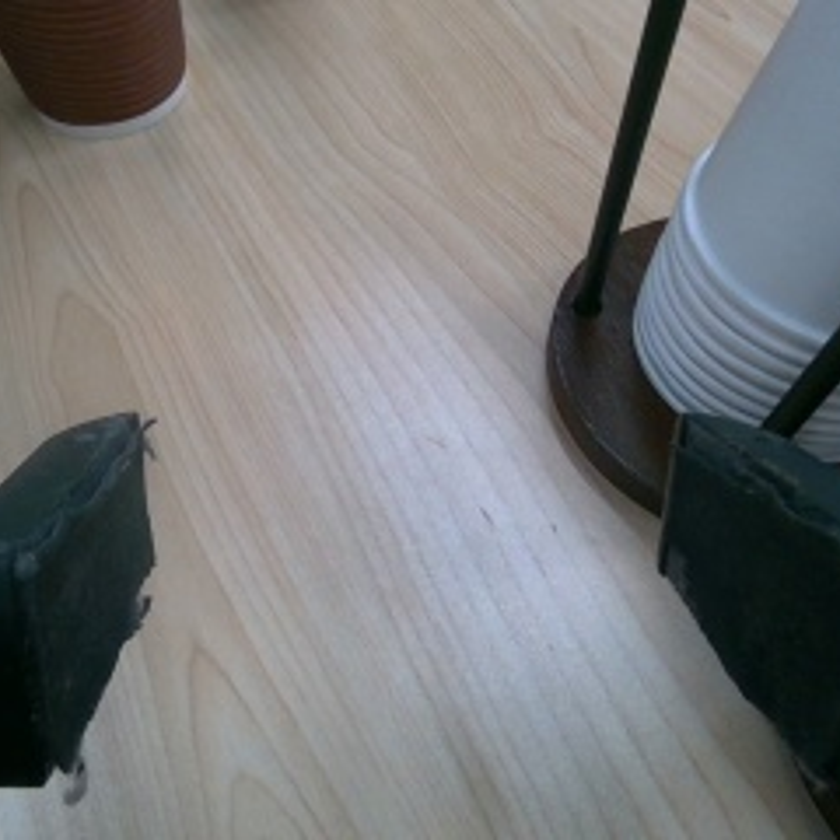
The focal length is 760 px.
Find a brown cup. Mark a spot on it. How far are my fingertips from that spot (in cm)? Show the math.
Where the fingertips would meet: at (404, 463), depth: about 11.2 cm
Brown cup: at (92, 50), depth: about 26.1 cm
Forward = object depth - fingertip depth = 26.1 - 11.2 = 14.9 cm
Right of the fingertips: about -9.6 cm
Down from the fingertips: about -13.4 cm
Straight-line distance = sqrt(forward^2 + right^2 + down^2) = sqrt(14.9^2 + (-9.6)^2 + (-13.4)^2) = 22.2 cm
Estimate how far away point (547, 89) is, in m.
0.290
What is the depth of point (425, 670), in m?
0.179
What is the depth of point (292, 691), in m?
0.178
